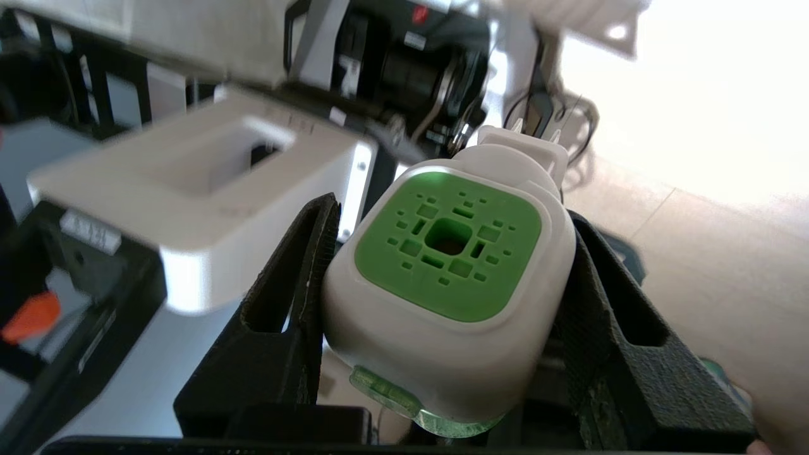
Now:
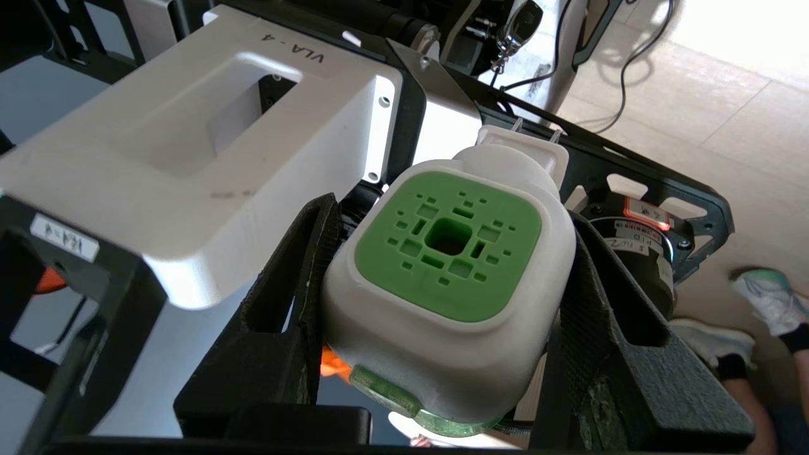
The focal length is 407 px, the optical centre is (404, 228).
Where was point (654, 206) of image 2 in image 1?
hidden
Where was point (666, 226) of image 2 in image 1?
hidden
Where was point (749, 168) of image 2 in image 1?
[671, 262]
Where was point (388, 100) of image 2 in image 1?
[364, 165]
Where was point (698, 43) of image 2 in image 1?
[615, 157]
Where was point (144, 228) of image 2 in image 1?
[161, 227]
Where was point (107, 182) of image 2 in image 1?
[131, 193]
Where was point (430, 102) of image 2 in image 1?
[399, 168]
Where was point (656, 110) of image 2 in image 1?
[589, 210]
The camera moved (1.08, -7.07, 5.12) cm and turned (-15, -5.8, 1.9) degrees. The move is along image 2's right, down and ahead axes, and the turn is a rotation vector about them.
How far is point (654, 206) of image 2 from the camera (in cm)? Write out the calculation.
In image 1: hidden, so can't triangulate
Depth by eye: about 34.2 cm
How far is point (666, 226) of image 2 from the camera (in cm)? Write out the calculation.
In image 1: hidden, so can't triangulate
Depth by eye: about 33.4 cm
